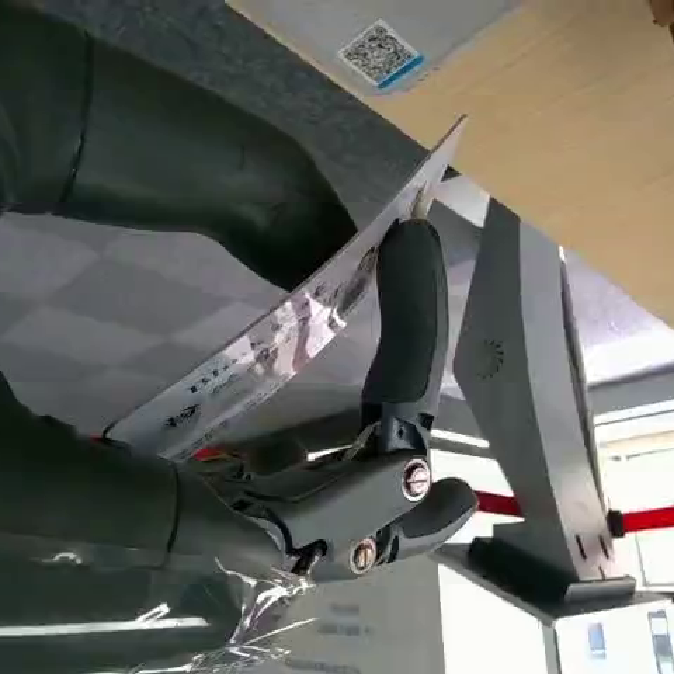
What does the square code sticker at pixel column 395, row 42 measure across?

roughly 2.3 cm

What's the camera's distance to the square code sticker at pixel column 395, row 42?

roughly 21.7 cm

